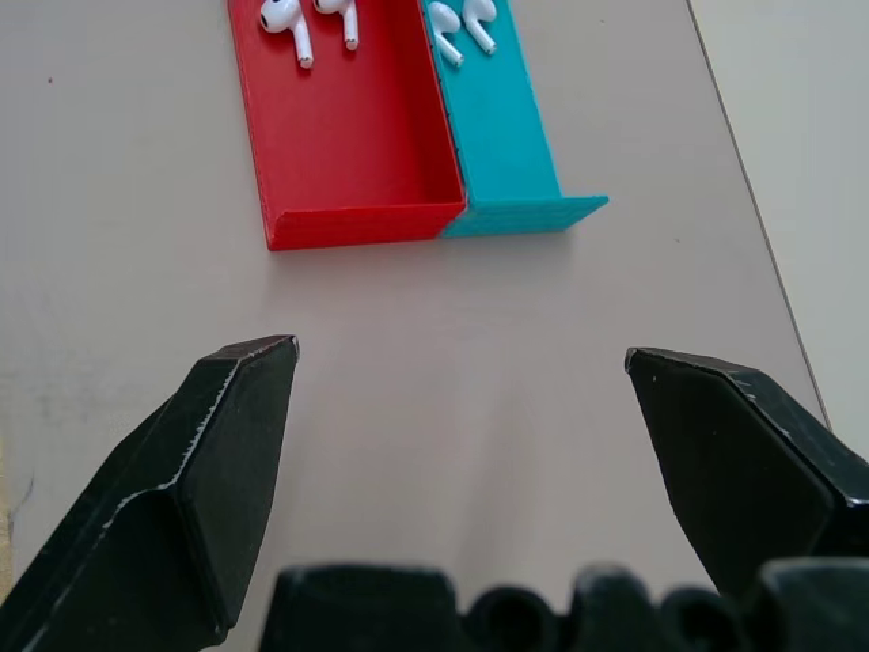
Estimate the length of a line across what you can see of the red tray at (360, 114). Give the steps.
True size ≈ 7.8 cm
Edges: (250, 132), (442, 101)
Size in the image = √((442 − 250)² + (132 − 101)²) = 194 px
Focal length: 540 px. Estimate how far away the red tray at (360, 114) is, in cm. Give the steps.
Depth = focal length × true size / size in the image = 540 × 7.8 / 194 = 21.7 cm
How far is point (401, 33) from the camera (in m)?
0.239
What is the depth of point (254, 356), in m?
0.080
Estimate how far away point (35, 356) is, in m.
0.162
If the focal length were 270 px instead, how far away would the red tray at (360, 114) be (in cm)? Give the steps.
Depth = focal length × true size / size in the image = 270 × 7.8 / 194 = 10.9 cm
